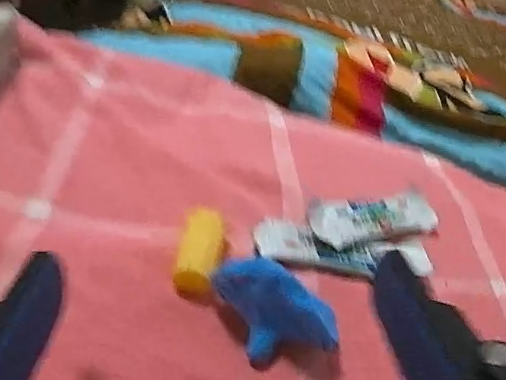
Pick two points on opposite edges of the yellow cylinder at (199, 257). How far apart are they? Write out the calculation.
Real size ≈ 3.3 cm
Edges: (188, 296), (213, 209)
Apparent size = √((213 - 188)² + (296 - 209)²) = 91 px
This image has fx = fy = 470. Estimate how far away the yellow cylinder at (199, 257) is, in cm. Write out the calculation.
Distance = focal length · real size / apparent size = 470 · 3.3 / 91 = 17.0 cm
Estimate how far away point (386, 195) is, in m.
0.22
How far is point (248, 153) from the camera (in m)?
0.23
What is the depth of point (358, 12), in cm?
111.8
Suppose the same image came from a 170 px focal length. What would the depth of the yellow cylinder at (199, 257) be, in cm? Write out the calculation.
Distance = focal length · real size / apparent size = 170 · 3.3 / 91 = 6.2 cm
